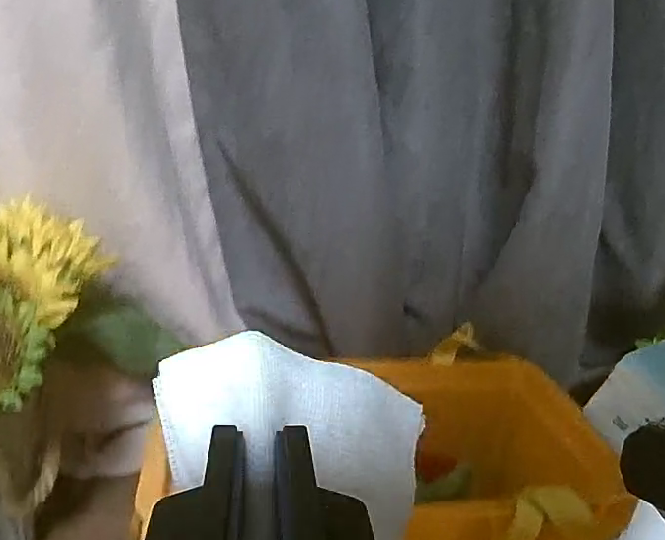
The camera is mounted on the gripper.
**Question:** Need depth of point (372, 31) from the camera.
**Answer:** 17.0 in

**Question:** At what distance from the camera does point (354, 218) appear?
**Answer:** 18.0 in

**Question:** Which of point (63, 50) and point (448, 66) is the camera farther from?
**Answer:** Point (448, 66)

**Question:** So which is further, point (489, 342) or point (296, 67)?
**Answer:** Point (489, 342)

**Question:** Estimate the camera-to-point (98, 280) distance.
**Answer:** 17.7 in

